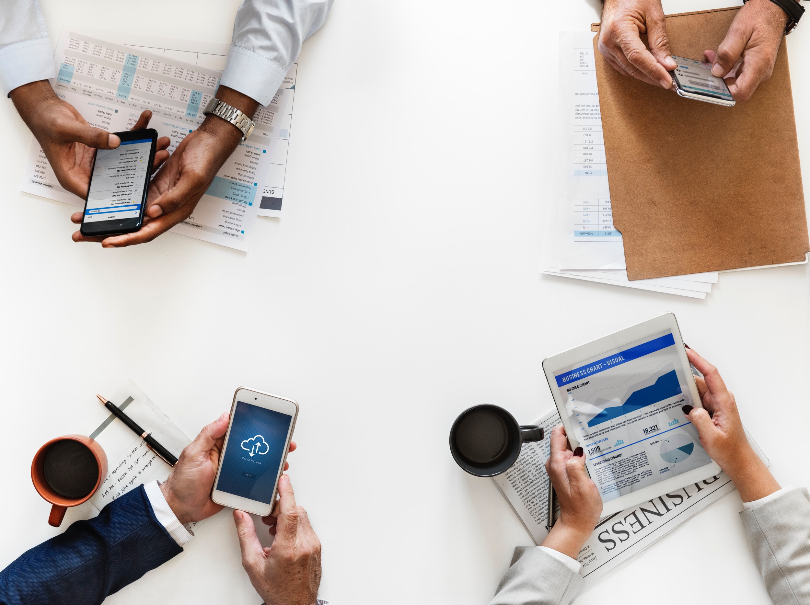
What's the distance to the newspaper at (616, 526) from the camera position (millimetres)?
753
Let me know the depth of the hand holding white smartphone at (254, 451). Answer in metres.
0.715
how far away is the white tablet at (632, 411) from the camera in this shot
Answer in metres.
0.714
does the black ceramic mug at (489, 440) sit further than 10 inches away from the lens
Yes.
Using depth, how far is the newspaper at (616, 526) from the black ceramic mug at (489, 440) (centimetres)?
19.3
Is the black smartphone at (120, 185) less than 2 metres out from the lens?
Yes.
